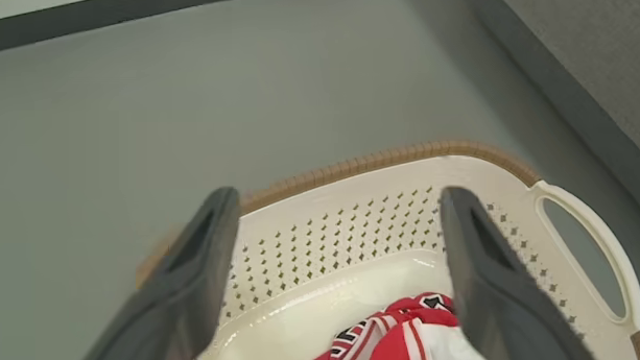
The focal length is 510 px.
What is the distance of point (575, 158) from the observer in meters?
0.548

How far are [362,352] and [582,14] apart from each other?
0.350 meters

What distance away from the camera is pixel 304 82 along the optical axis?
22.34 inches

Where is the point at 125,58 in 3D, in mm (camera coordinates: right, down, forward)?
(-211, -133, 558)

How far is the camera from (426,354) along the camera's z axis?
367 mm

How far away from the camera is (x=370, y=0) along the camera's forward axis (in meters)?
0.648

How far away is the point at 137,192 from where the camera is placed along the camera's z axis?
1.570ft

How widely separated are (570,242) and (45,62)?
58.3cm

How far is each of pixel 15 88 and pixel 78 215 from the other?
0.171 m

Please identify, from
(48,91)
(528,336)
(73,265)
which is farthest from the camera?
(48,91)

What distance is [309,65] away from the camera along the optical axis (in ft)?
1.912

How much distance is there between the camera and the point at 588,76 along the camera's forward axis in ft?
1.483

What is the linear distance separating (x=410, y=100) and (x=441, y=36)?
0.387ft

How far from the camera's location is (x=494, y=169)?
1.222ft

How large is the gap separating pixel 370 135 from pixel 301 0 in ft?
0.705

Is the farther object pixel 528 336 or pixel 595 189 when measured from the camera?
pixel 595 189

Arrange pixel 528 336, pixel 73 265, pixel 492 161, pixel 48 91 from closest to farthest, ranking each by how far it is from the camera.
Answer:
1. pixel 528 336
2. pixel 492 161
3. pixel 73 265
4. pixel 48 91

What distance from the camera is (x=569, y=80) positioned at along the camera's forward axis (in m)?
0.479

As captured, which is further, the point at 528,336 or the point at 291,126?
the point at 291,126

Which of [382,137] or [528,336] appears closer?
[528,336]

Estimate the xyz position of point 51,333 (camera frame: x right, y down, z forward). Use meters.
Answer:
(-0.215, 0.124, 0.406)

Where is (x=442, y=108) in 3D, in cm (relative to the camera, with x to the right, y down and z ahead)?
(14.1, -8.2, 57.0)

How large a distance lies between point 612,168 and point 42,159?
0.557 meters
